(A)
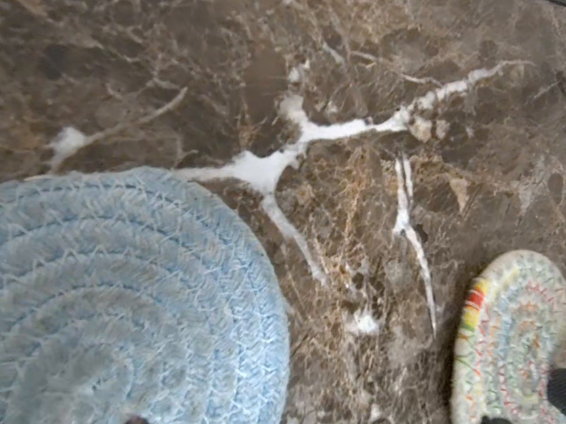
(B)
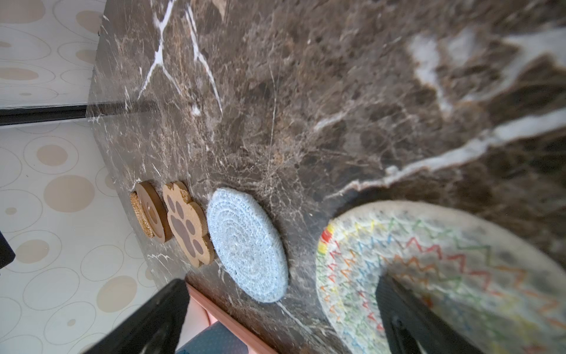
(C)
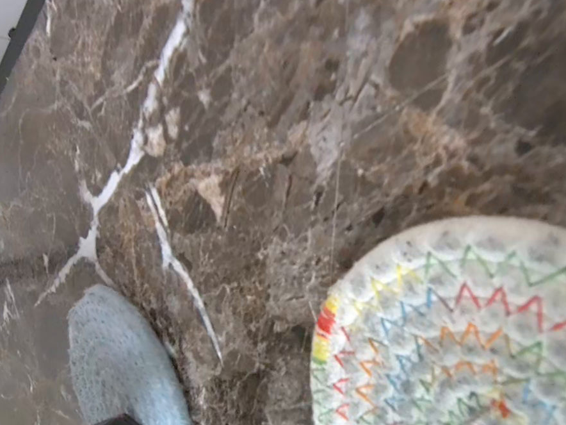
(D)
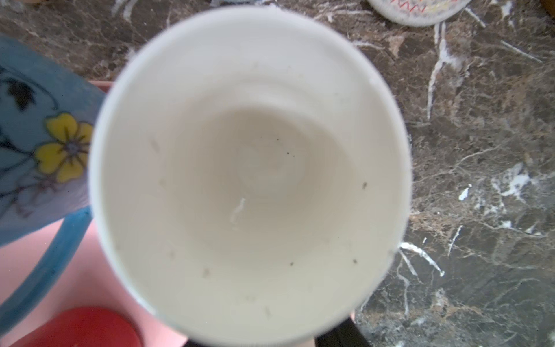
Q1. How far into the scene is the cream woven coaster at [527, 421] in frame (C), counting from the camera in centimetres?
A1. 8.3 centimeters.

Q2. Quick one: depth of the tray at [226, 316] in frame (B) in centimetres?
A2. 26.4 centimeters.

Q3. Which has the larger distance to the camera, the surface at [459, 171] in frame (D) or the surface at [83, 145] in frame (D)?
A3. The surface at [459, 171] in frame (D).

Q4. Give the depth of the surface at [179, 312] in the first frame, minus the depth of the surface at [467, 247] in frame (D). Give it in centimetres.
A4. -3.8 centimeters.

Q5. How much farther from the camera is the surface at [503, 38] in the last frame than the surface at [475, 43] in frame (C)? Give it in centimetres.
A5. 6.5 centimeters.

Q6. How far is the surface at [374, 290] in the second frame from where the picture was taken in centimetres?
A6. 9.9 centimeters.

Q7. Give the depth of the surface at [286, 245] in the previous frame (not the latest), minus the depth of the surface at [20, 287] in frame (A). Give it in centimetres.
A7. 2.4 centimeters.

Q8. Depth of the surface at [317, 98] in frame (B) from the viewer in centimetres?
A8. 9.6 centimeters.

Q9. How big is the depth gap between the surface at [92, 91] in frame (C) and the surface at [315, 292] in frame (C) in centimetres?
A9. 6.8 centimeters.

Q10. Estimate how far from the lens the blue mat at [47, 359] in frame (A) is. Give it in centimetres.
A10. 11.4 centimeters.

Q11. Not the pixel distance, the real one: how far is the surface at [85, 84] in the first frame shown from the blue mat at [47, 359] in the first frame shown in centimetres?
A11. 6.9 centimeters.

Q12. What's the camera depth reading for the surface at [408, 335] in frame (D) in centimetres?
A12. 17.4 centimeters.

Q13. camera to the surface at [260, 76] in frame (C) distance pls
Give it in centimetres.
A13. 13.3 centimeters.

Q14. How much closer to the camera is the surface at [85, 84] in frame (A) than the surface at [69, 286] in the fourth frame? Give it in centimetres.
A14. 2.3 centimeters.

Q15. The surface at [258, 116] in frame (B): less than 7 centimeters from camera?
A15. No.

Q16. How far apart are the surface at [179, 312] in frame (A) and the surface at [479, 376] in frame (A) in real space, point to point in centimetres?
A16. 13.1 centimeters.

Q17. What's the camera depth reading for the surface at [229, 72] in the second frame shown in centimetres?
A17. 13.0 centimeters.

